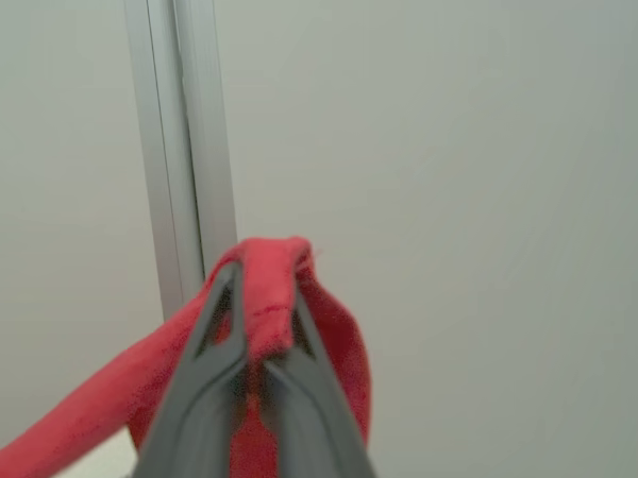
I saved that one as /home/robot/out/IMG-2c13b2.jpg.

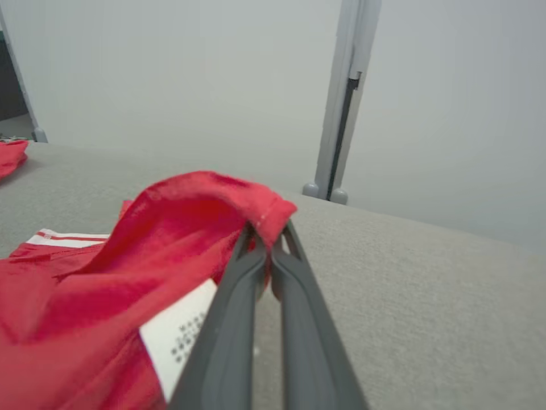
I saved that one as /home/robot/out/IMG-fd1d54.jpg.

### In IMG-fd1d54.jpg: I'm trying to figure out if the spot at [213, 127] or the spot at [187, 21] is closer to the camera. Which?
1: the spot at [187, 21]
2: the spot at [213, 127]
1

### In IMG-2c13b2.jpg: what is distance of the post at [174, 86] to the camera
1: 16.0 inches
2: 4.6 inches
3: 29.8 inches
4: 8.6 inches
1

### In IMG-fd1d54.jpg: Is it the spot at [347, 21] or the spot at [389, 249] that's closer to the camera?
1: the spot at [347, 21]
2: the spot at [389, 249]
2

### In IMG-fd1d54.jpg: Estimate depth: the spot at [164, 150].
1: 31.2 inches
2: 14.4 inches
1

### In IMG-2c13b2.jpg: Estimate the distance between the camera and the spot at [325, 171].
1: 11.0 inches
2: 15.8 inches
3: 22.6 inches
2

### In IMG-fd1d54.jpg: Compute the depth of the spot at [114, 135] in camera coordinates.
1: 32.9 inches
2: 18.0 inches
1

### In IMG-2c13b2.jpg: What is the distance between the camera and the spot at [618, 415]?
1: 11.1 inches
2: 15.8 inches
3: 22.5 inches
2

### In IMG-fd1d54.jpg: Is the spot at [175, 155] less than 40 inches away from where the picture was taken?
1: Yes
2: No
1

